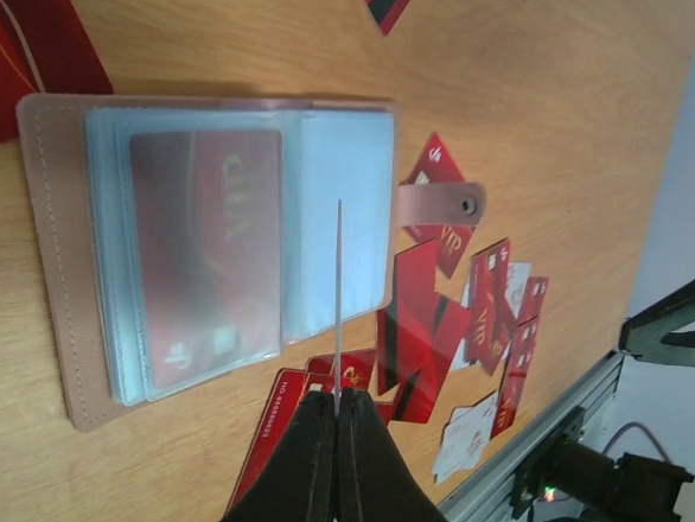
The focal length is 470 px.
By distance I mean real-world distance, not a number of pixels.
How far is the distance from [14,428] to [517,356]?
39.2 cm

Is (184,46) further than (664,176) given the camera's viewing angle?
No

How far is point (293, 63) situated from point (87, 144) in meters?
0.09

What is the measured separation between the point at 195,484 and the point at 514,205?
0.28 metres

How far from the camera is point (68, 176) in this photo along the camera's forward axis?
0.12m

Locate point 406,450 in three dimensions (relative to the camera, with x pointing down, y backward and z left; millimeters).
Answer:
(130, -321, -40)

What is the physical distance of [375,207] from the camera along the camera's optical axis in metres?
0.22

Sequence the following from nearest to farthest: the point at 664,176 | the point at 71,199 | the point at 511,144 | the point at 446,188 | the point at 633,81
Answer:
the point at 71,199 → the point at 446,188 → the point at 511,144 → the point at 633,81 → the point at 664,176

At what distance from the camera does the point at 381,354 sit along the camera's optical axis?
268 millimetres

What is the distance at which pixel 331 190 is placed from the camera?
0.19 m

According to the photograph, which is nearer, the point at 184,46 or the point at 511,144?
the point at 184,46

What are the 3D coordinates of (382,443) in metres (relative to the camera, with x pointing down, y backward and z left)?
(0.028, -0.071, -0.005)

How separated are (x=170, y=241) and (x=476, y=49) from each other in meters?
0.21

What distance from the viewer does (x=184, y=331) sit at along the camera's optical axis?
0.517ft

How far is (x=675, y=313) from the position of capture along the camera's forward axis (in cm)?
17.9

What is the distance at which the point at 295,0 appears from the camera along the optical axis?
0.17m

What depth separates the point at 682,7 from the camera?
1.805 ft

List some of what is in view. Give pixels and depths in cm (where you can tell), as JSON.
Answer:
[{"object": "card holder", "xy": [43, 243], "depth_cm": 12.7}, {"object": "white credit card", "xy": [339, 279]}]
